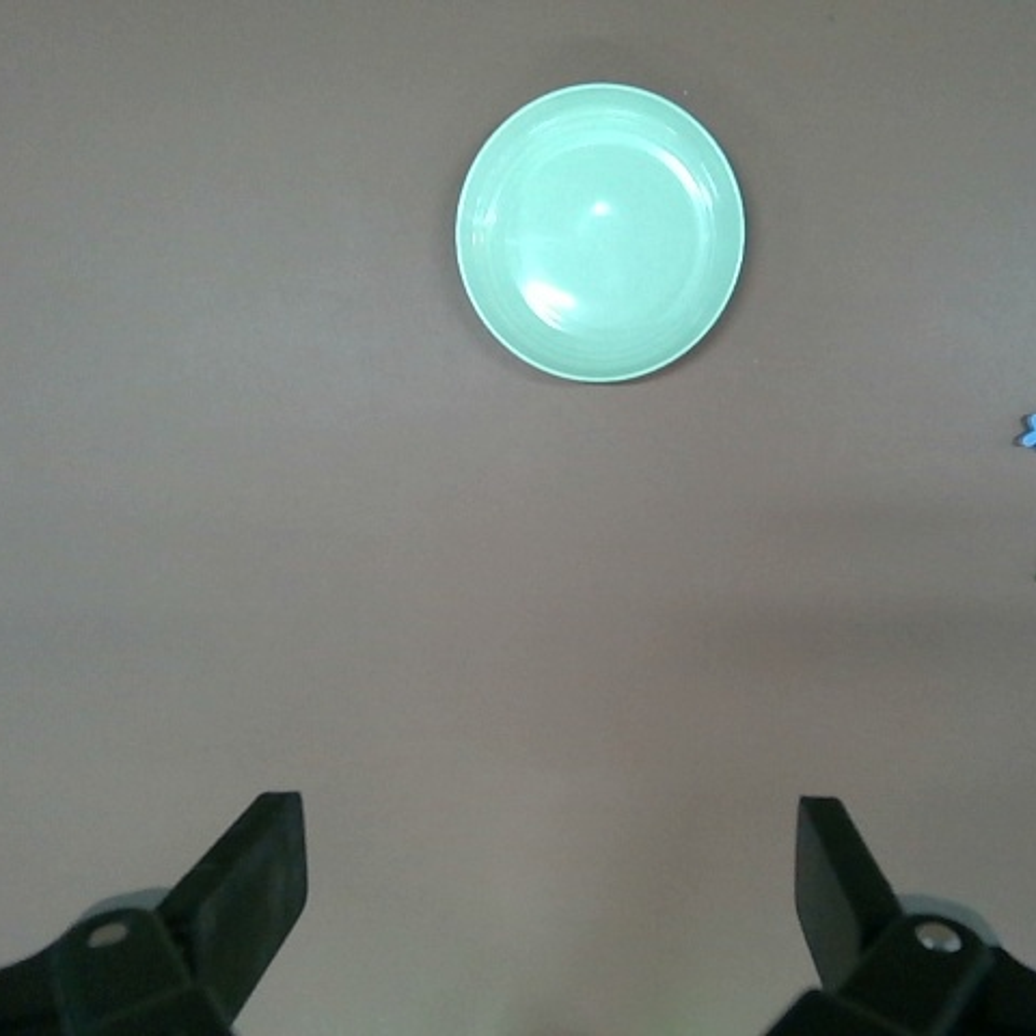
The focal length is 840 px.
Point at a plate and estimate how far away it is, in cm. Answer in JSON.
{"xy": [603, 206], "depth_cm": 59.3}
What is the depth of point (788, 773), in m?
0.650
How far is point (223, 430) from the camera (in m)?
0.630
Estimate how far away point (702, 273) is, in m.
0.593
